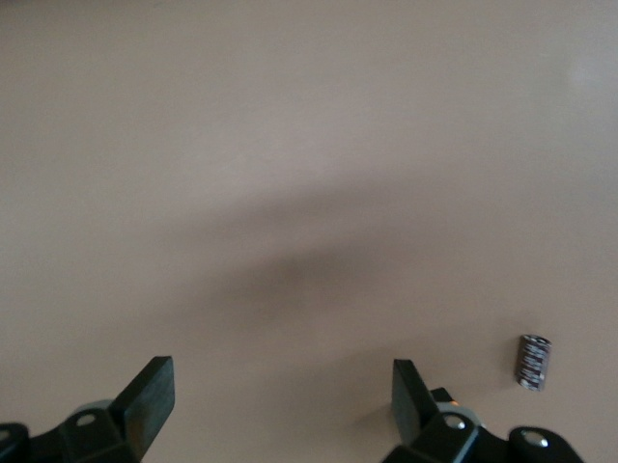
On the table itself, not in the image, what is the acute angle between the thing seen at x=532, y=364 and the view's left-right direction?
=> About 84 degrees
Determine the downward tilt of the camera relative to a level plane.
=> About 80 degrees
